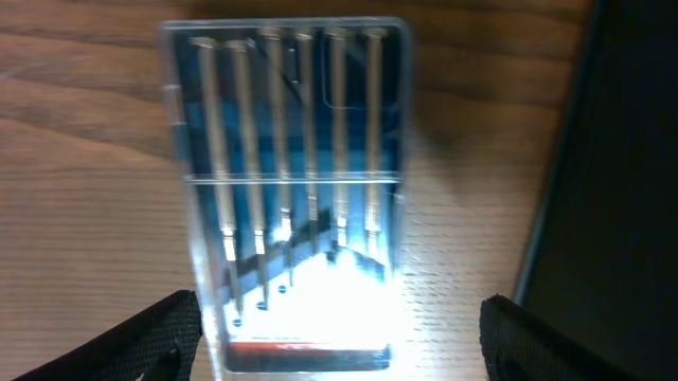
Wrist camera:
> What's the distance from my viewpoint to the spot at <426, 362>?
150 mm
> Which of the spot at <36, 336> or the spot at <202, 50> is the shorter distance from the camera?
the spot at <202, 50>
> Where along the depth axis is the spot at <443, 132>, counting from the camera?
117 mm
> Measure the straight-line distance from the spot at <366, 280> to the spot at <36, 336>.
145 mm
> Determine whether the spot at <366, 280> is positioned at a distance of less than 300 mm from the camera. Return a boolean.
true
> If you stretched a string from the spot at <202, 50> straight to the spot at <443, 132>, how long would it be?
82 mm
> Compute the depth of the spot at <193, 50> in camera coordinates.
105 mm
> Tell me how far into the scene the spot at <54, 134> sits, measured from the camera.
118 mm
